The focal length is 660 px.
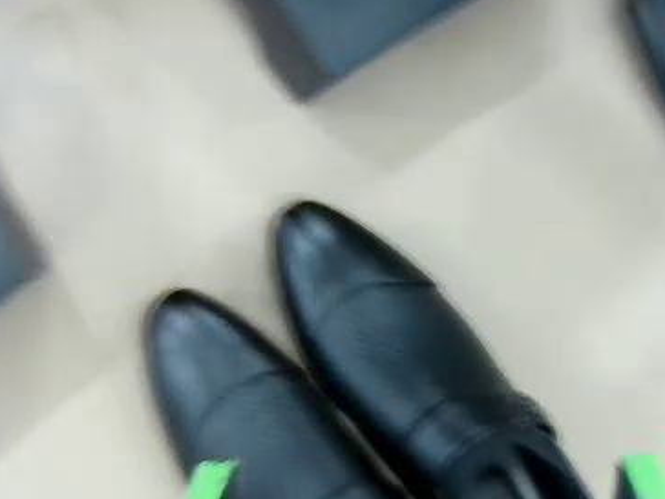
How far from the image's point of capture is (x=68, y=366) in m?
0.352

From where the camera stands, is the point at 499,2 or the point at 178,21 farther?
the point at 499,2

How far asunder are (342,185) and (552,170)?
13.9 cm

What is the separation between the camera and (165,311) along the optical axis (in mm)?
331

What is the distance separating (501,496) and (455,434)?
0.036 meters

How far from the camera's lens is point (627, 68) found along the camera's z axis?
0.436m

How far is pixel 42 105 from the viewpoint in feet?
1.246

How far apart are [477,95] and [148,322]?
0.808 feet

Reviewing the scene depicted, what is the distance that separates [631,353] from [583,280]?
0.194 ft

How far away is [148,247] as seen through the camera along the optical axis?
371 mm

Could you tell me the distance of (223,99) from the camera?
394mm

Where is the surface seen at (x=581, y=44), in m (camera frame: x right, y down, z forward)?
(0.173, -0.149, 0.433)

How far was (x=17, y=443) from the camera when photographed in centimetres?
33.8

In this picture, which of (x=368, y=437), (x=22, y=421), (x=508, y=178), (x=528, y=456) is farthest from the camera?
(x=508, y=178)

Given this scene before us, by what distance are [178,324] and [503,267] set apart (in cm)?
19.7

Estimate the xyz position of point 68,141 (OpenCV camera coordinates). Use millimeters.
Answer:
(-161, -66, 377)

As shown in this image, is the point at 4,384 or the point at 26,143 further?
the point at 26,143

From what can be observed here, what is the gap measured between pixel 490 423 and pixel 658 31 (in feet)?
1.007

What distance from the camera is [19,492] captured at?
1.090 ft

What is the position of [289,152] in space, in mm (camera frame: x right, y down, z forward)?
(-26, -58, 393)

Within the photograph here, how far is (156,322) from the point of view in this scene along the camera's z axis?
1.088ft

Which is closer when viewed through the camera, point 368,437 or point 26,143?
point 368,437

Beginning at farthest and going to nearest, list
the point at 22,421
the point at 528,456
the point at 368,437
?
1. the point at 22,421
2. the point at 368,437
3. the point at 528,456
